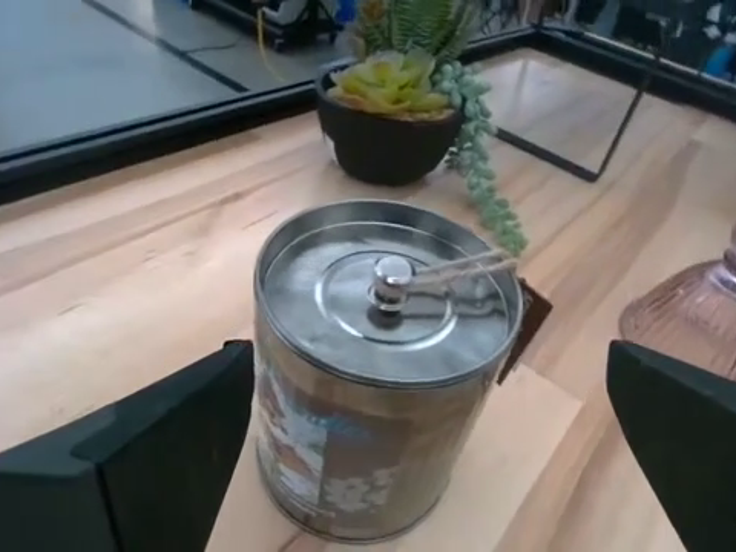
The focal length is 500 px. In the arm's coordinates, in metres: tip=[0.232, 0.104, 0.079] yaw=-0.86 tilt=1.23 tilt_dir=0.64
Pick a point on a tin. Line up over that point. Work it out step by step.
Tin: pixel (387, 368)
Going straight down, the gripper lands at: (395, 484)
Gap right in the image ≈ -0.009 m
Gap up in the image ≈ 0.009 m
Image right, in the arm's axes = (cos(yaw), sin(yaw)) = (cos(-0.86), sin(-0.86)) = (0.652, -0.758)
Image up, in the arm's axes = (-sin(yaw), cos(yaw)) = (0.758, 0.652)
Move = gap right × image right + gap up × image up = -0.009 × (0.652, -0.758) + 0.009 × (0.758, 0.652) = (0.001, 0.013) m
Goal = tip + move = (0.232, 0.104) + (0.001, 0.013) = (0.233, 0.117) m
Length of the move = √(0.001² + 0.013²) = 0.013 m
Lined up before the move (within 0.02 m)? 0.013 < 0.02, so yes
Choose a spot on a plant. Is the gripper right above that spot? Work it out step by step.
Plant: pixel (396, 92)
Going straight down, the gripper lands at: (395, 484)
Gap right in the image ≈ -0.004 m
Gap up in the image ≈ 0.225 m
Image right, in the arm's axes = (cos(yaw), sin(yaw)) = (cos(-0.86), sin(-0.86)) = (0.652, -0.758)
Image up, in the arm's axes = (-sin(yaw), cos(yaw)) = (0.758, 0.652)
Move = gap right × image right + gap up × image up = -0.004 × (0.652, -0.758) + 0.225 × (0.758, 0.652) = (0.168, 0.150) m
Goal = tip + move = (0.232, 0.104) + (0.168, 0.150) = (0.400, 0.254) m
Length of the move = √(0.168² + 0.150²) = 0.225 m
Lined up (within 0.02 m)? 0.225 ≥ 0.02, so no
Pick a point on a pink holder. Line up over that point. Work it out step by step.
Pink holder: pixel (703, 292)
Going straight down, the gripper lands at: (395, 484)
Gap right in the image ≈ 0.155 m
Gap up in the image ≈ 0.111 m
Image right, in the arm's axes = (cos(yaw), sin(yaw)) = (cos(-0.86), sin(-0.86)) = (0.652, -0.758)
Image up, in the arm's axes = (-sin(yaw), cos(yaw)) = (0.758, 0.652)
Move = gap right × image right + gap up × image up = 0.155 × (0.652, -0.758) + 0.111 × (0.758, 0.652) = (0.185, -0.045) m
Goal = tip + move = (0.232, 0.104) + (0.185, -0.045) = (0.417, 0.059) m
Length of the move = √(0.185² + (-0.045)²) = 0.190 m
Lined up before the move (within 0.02 m)? 0.190 ≥ 0.02, so no
